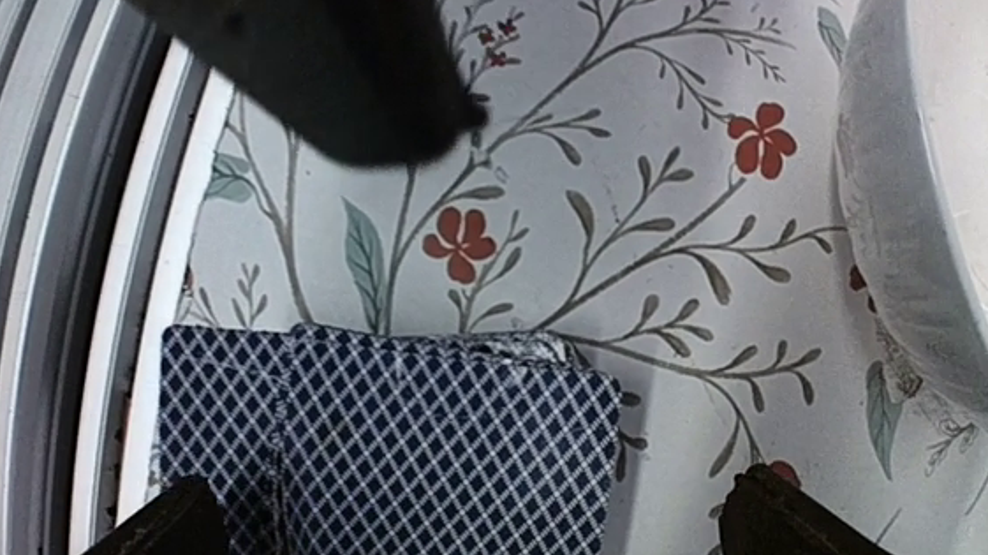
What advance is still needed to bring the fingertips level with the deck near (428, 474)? 0.3 in
